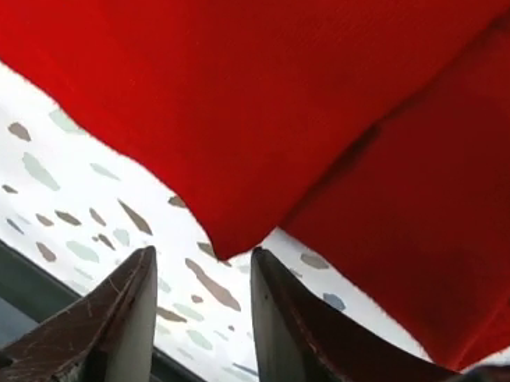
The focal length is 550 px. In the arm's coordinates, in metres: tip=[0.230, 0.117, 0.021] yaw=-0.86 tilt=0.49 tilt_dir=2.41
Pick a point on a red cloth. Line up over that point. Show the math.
Red cloth: pixel (238, 14)
Going straight down, the gripper lands at: (212, 244)
Offset right in the image ~ 0.007 m
Offset up in the image ~ 0.080 m
Image right, in the arm's axes = (cos(yaw), sin(yaw)) = (cos(-0.86), sin(-0.86)) = (0.652, -0.758)
Image up, in the arm's axes = (-sin(yaw), cos(yaw)) = (0.758, 0.652)
Move = offset right * image right + offset up * image up = 0.007 * (0.652, -0.758) + 0.080 * (0.758, 0.652) = (0.065, 0.047) m
New position = tip + move = (0.230, 0.117) + (0.065, 0.047) = (0.295, 0.164) m
Distance to move = sqrt(0.065**2 + 0.047**2) = 0.080 m
Lined up already (within 0.02 m)? 0.080 >= 0.02, so no
